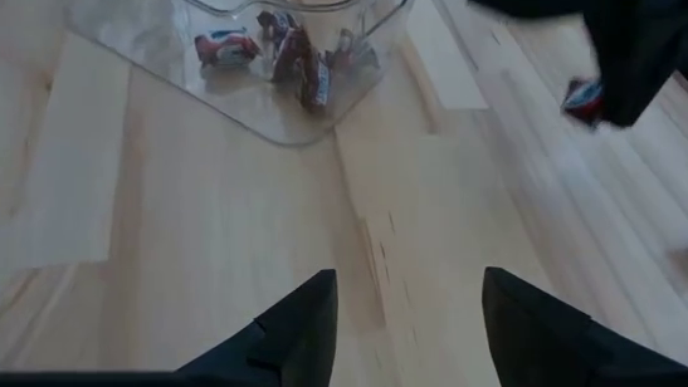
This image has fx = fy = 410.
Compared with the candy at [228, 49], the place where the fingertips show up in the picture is lower.
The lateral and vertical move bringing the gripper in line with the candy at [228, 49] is 0.11 meters to the left and 0.06 meters up.
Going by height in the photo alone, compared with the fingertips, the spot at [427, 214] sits higher.
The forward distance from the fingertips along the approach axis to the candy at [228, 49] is 0.22 meters.
